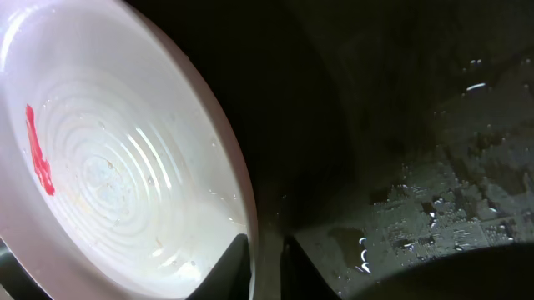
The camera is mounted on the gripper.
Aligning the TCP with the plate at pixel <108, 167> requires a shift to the left.
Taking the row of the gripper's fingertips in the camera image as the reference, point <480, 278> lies below it.
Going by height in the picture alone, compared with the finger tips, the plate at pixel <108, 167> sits higher.
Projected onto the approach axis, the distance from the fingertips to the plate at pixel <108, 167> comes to 4 cm.
